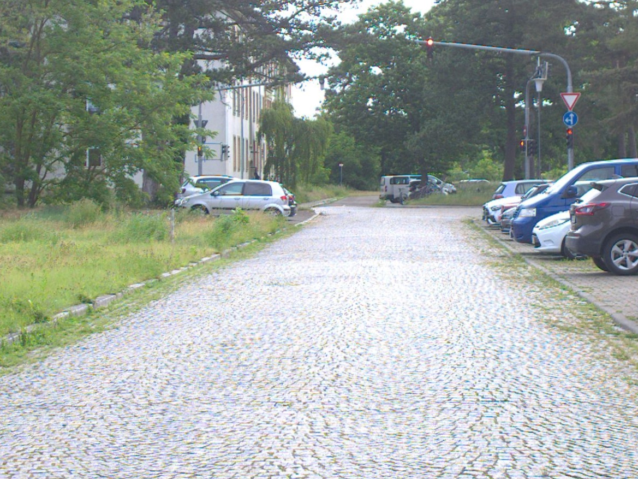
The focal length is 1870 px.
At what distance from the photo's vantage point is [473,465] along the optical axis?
32.2 feet

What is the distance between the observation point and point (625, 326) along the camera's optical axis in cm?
1957

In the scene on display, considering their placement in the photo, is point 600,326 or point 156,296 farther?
point 156,296

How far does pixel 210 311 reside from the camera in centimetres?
2117

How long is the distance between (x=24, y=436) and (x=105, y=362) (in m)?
4.55

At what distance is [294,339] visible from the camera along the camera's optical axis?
56.1ft

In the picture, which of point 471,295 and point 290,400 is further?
point 471,295

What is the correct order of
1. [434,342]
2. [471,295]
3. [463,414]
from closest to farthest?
[463,414]
[434,342]
[471,295]

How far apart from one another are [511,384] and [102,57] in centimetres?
4684

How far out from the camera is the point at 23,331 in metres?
18.1

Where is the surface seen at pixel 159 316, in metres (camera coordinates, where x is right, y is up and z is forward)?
(-1.78, -0.85, 20.74)

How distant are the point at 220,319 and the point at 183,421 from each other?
27.6 feet

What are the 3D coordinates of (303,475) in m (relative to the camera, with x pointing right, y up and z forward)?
(-0.08, -1.17, 9.35)

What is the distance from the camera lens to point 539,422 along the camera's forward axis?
11.6 m

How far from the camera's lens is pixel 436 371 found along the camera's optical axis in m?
14.4

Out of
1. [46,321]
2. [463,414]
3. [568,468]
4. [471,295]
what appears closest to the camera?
[568,468]

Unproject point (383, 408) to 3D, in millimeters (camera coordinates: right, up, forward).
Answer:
(426, -1097, 12295)

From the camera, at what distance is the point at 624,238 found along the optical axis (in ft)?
99.0

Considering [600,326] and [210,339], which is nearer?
[210,339]

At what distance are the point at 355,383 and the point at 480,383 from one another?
904 millimetres

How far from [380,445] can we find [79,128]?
173 feet

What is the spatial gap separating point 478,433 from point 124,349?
658 cm

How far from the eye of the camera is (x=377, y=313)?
2011 centimetres
